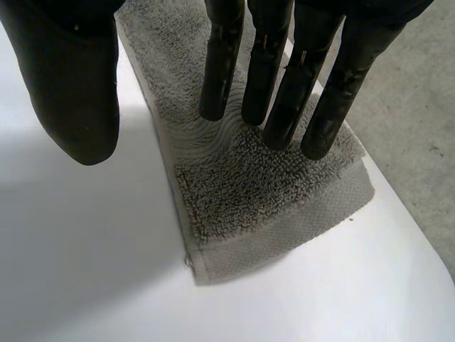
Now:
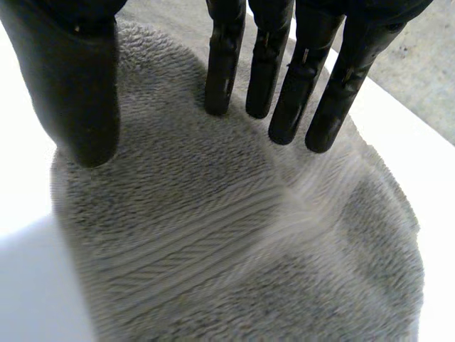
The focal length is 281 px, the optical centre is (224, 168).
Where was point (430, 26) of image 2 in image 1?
[385, 65]
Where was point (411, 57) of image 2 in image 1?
[365, 87]
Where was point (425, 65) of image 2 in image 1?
[375, 97]
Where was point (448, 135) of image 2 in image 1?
[380, 163]
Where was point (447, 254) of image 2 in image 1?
[338, 243]
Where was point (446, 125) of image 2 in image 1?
[380, 153]
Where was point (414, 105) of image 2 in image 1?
[359, 130]
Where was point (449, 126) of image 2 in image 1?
[382, 155]
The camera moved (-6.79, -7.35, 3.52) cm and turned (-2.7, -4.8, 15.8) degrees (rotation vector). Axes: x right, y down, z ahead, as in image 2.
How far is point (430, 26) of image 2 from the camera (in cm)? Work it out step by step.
Same point in image 1: (385, 65)
Lens distortion: small
With the camera's turn undone = (385, 65) rotated by (2.7, 4.8, -15.8) degrees = (382, -2)
Parallax in x = 382 - 430 = -48 px
Pixels from centre = 382 - 224 = 158 px
Depth = (focal length · move right - pixels from centre · move ahead) / parallax = (281 · (-6.79) - 158 · 3.52) / (-48) = (-1907.99 - 556.16) / (-48) = -2464.15 / (-48) = 51.3 cm
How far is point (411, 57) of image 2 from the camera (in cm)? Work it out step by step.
Same point in image 1: (365, 87)
Lens distortion: small
With the camera's turn undone = (365, 87) rotated by (2.7, 4.8, -15.8) degrees = (367, 27)
Parallax in x = 367 - 411 = -44 px
Pixels from centre = 367 - 224 = 143 px
Depth = (focal length · move right - pixels from centre · move ahead) / parallax = (281 · (-6.79) - 143 · 3.52) / (-44) = (-1907.99 - 503.36) / (-44) = -2411.35 / (-44) = 54.8 cm
